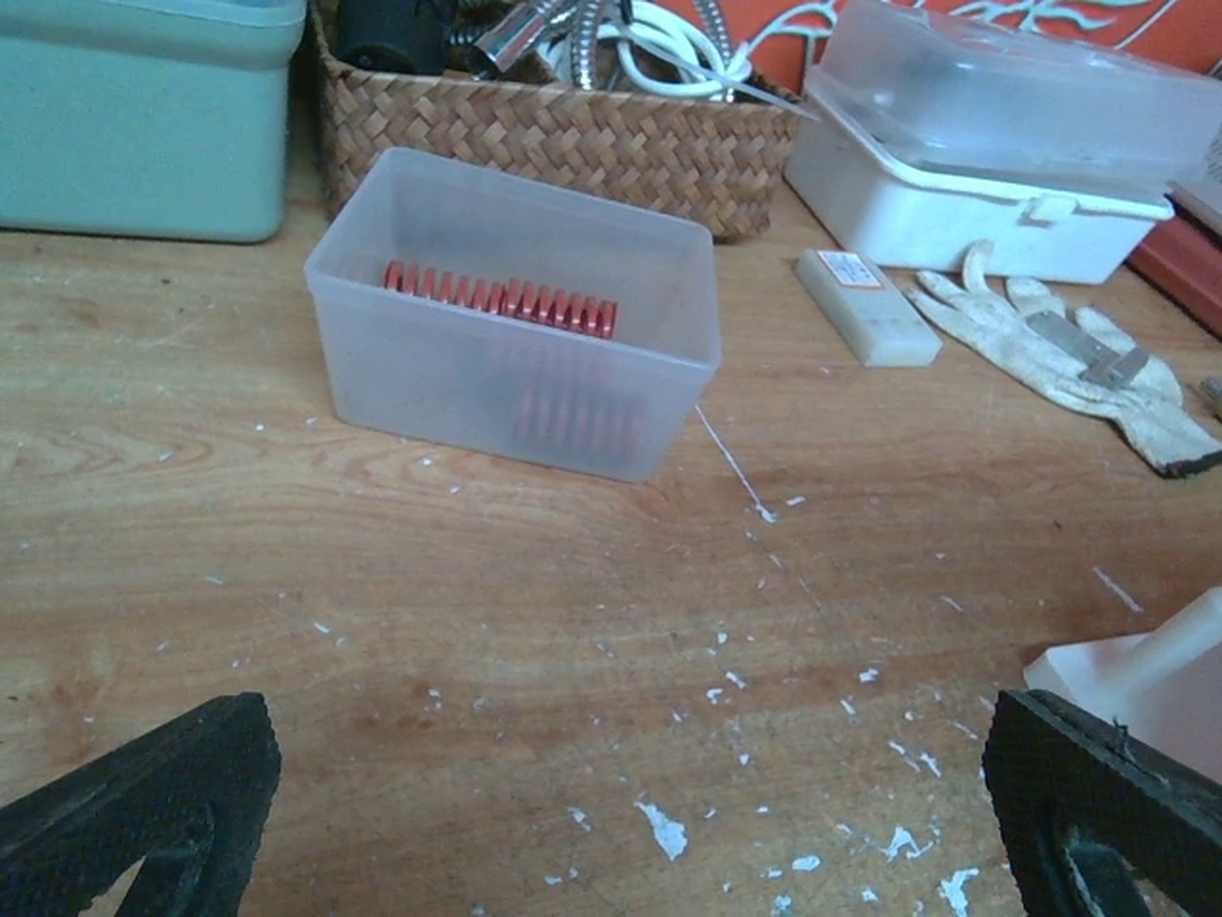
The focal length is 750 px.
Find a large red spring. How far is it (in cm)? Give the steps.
Position in the image: (579, 314)
Endpoints: (388, 269), (613, 321)
Span in the image = sqrt((613 - 388)^2 + (321 - 269)^2) = 231 px
True span: about 10.1 cm
Depth = focal length * true span / span in the image = 750 * 10.1 / 231 = 32.8 cm
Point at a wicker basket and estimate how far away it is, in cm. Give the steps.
Position in the image: (697, 161)
Endpoints: (320, 103), (768, 211)
Span in the image = sqrt((768 - 320)^2 + (211 - 103)^2) = 461 px
True span: about 25.6 cm
Depth = focal length * true span / span in the image = 750 * 25.6 / 461 = 41.6 cm
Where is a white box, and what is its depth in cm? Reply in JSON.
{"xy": [902, 214], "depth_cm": 48.3}
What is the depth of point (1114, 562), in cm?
35.4
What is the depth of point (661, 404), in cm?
27.2
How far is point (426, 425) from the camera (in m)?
0.292
